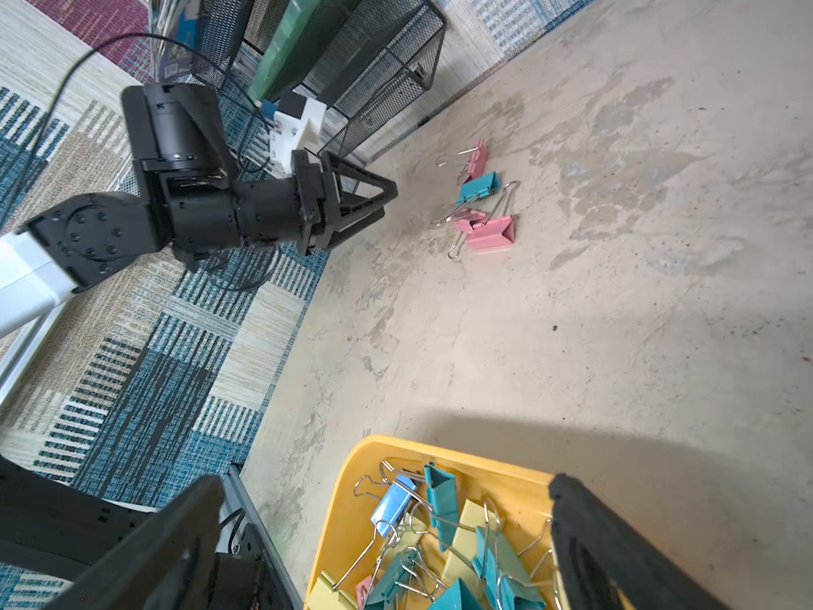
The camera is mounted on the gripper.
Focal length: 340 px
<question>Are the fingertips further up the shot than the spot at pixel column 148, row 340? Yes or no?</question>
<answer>No.</answer>
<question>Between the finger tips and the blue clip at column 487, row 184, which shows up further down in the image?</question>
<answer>In the image, the finger tips appear further down.</answer>
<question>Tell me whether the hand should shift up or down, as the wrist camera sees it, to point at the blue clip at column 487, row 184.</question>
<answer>Nudge it up.</answer>
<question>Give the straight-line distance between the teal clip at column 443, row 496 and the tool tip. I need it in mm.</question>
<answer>Around 178 millimeters, I'd say.</answer>
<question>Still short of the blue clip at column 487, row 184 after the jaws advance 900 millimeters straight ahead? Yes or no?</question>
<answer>no</answer>
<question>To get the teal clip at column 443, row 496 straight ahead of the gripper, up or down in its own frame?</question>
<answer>In the tool frame, the vertical direction toward the teal clip at column 443, row 496 is down.</answer>
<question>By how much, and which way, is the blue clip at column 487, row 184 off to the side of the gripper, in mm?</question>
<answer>Roughly 116 millimeters right for the blue clip at column 487, row 184.</answer>
